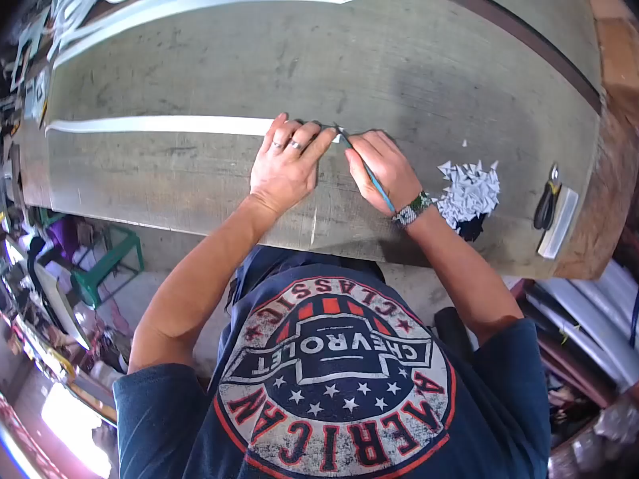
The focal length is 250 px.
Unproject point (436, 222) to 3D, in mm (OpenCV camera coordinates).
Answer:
(160, -23, 308)

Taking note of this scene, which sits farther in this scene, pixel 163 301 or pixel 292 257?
pixel 292 257

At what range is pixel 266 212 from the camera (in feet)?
1.120

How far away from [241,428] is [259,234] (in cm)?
24.8

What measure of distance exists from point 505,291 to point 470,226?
0.607 ft

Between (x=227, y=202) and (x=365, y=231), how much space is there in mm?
243

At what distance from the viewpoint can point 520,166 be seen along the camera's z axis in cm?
34.3

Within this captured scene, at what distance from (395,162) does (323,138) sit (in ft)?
0.346

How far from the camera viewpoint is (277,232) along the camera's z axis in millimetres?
421

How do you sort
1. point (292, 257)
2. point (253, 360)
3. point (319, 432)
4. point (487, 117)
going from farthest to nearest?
point (292, 257) → point (487, 117) → point (253, 360) → point (319, 432)

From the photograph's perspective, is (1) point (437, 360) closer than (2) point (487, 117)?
Yes

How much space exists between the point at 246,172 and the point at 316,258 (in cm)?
22.2

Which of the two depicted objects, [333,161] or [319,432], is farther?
[333,161]

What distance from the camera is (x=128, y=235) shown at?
4.340 ft

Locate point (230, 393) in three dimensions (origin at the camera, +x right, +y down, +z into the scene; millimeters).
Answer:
(-80, 136, 176)

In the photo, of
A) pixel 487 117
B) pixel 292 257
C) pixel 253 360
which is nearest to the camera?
pixel 253 360

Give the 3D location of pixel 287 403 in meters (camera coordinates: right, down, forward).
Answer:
(-0.026, 0.127, 0.159)

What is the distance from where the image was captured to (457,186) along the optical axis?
1.217 feet

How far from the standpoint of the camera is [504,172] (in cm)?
35.5

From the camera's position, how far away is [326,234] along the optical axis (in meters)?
0.421

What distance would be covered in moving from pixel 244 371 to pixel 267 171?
253 millimetres

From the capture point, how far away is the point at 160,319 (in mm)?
210

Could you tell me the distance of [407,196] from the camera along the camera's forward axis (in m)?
0.304
